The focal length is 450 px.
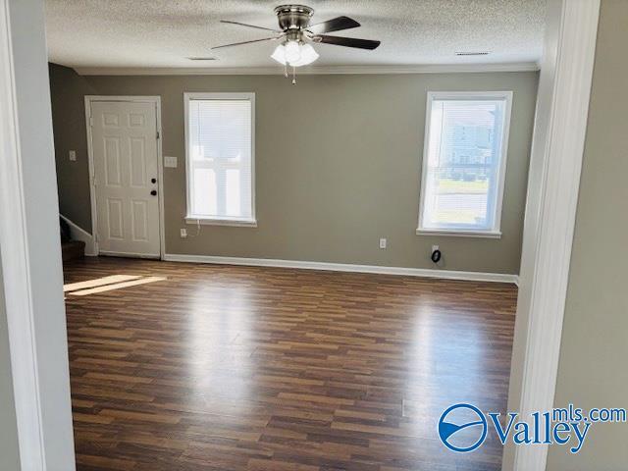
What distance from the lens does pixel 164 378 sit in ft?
9.64

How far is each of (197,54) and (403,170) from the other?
2638 millimetres

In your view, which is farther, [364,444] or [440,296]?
[440,296]

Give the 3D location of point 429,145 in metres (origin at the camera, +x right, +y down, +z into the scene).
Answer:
(1.36, -1.06, 5.27)

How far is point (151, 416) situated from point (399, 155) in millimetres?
3955

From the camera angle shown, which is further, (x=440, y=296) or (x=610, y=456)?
(x=440, y=296)

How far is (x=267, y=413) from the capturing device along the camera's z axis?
2.54 metres

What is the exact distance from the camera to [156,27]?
141 inches

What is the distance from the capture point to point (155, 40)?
160 inches

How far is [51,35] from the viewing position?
3.97 metres

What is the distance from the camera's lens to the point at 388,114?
530 cm

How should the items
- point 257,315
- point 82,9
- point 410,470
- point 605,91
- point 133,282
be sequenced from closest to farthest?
point 605,91 → point 410,470 → point 82,9 → point 257,315 → point 133,282

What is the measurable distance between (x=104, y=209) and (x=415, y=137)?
4.28m

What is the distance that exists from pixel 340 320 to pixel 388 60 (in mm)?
2817

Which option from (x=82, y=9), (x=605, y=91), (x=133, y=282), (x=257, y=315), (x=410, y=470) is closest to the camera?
(x=605, y=91)

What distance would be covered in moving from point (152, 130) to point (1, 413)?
5178 millimetres

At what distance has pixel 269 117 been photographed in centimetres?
555

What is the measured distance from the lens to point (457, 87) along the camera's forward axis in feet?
16.8

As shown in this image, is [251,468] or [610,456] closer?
[610,456]

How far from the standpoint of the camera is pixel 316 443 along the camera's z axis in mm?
2291

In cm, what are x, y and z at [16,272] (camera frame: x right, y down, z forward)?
(-74, 9, 112)

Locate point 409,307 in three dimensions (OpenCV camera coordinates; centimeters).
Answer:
(94, 71, 438)

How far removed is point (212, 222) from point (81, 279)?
1.68m
